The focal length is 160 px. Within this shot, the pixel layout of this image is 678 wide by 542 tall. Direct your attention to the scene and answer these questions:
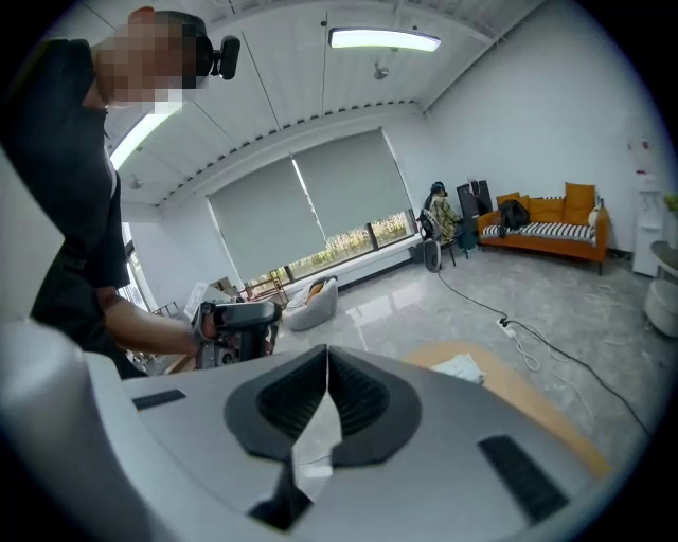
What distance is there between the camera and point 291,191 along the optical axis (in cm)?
254.2

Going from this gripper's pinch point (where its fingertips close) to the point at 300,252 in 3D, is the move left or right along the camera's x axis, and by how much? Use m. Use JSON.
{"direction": "left", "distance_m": 0.553}

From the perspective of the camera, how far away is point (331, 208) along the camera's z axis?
2661mm

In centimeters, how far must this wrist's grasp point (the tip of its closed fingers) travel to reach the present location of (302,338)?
191.7

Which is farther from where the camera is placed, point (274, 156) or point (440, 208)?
point (274, 156)

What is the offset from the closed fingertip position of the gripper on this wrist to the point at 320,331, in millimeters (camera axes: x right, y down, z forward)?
(-127, 683, 1737)

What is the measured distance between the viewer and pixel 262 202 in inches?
100.10

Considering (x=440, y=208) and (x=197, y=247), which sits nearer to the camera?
(x=440, y=208)

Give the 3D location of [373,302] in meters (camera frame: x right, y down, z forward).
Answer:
(0.543, 0.413, 2.021)

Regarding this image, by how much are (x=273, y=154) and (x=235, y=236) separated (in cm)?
160.4

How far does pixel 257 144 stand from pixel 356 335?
3.11 m

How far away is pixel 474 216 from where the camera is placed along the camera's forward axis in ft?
6.90

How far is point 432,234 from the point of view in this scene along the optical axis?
2002 mm

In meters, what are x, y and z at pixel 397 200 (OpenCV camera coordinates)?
(1.220, -1.293, 2.691)

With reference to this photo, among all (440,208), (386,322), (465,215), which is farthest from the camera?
(465,215)

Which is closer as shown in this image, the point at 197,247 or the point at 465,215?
the point at 465,215

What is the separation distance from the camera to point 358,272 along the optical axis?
9.123ft

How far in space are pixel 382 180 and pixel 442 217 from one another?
1299mm

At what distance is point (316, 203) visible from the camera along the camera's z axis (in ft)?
8.62

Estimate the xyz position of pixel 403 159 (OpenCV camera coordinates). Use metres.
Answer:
(1.299, -2.028, 2.425)

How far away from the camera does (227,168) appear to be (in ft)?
7.01

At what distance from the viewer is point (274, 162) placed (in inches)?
94.27

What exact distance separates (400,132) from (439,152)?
0.85 m

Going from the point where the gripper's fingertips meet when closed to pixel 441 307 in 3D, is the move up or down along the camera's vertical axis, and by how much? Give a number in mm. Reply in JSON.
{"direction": "down", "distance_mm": 308}

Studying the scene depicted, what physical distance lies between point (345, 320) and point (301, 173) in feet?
8.06

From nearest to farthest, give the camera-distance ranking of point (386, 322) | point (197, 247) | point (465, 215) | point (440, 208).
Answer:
point (386, 322)
point (440, 208)
point (465, 215)
point (197, 247)

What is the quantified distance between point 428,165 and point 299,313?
3.41 m
